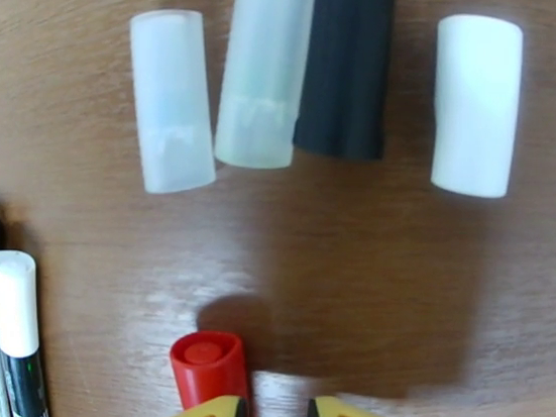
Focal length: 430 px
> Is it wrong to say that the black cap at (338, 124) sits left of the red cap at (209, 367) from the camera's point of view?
yes
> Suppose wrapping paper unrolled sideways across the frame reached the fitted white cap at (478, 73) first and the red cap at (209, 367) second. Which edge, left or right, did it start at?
right
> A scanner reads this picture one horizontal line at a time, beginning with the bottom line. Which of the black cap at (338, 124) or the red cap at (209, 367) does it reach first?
the red cap
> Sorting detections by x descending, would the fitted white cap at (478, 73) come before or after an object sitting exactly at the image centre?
before
